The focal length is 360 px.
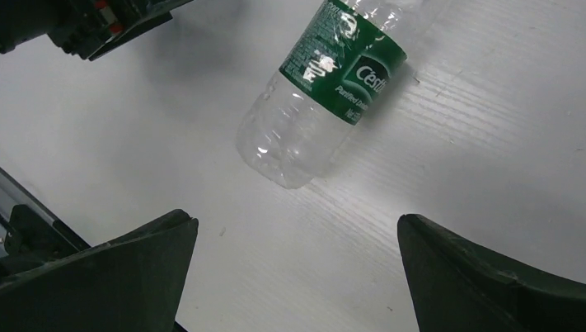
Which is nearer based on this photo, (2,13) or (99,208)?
(2,13)

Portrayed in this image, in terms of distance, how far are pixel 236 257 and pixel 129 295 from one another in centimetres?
23.4

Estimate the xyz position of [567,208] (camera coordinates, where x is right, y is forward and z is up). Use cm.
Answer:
(17.3, 21.7, -2.7)

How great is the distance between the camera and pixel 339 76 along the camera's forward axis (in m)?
0.211

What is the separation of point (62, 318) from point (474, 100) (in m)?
0.248

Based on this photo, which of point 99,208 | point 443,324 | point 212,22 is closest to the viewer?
point 443,324

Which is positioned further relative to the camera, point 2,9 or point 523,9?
point 523,9

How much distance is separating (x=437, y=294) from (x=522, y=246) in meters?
0.164

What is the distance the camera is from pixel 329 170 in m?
0.282

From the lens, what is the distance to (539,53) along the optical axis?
22.0 centimetres

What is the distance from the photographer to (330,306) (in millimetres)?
288

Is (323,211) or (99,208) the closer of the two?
(323,211)

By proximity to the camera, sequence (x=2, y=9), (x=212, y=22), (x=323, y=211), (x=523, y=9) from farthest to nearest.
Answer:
(x=212, y=22)
(x=323, y=211)
(x=523, y=9)
(x=2, y=9)

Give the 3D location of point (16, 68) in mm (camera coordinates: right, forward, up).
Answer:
(-341, 445, 119)

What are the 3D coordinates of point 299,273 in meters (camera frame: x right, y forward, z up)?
(0.006, 0.298, -0.091)

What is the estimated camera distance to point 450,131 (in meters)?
0.244

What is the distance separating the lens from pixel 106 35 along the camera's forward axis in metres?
0.232

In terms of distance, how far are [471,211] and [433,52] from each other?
0.112m

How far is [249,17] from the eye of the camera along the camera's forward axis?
1.001 feet

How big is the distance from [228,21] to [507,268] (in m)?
0.295

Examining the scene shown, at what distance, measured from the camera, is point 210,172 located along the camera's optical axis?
33.0cm

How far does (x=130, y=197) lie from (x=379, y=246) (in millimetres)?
261

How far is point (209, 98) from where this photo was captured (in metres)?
0.326
